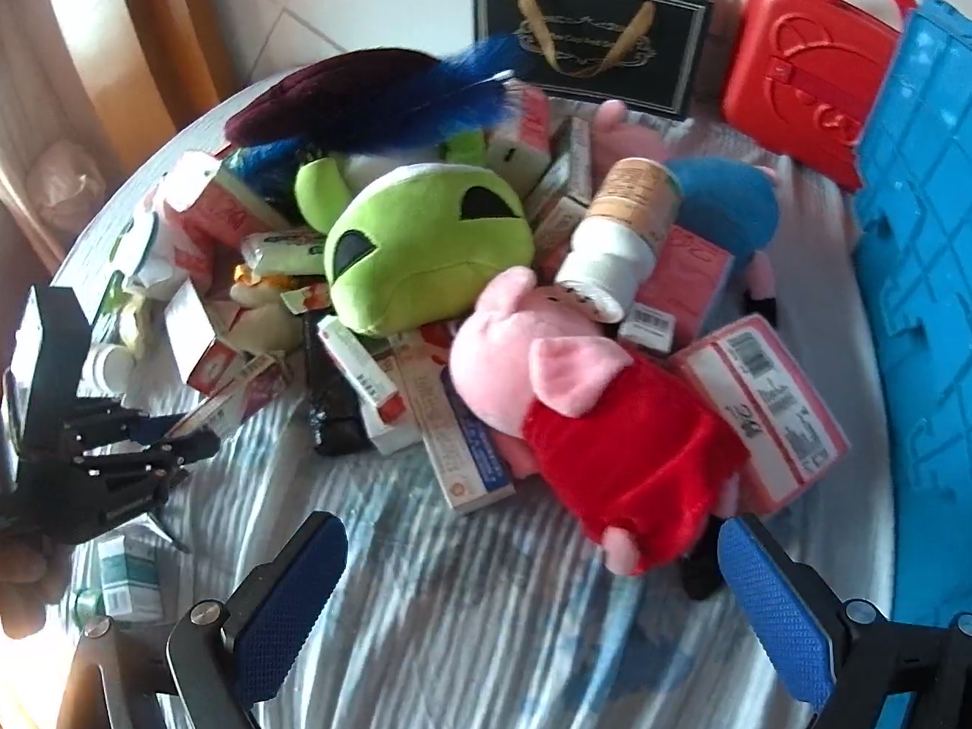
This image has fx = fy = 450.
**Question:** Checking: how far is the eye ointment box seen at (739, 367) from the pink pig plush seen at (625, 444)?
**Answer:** 0.108m

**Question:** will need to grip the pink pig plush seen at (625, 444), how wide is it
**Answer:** 0.081m

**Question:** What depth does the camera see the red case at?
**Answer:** 0.324m

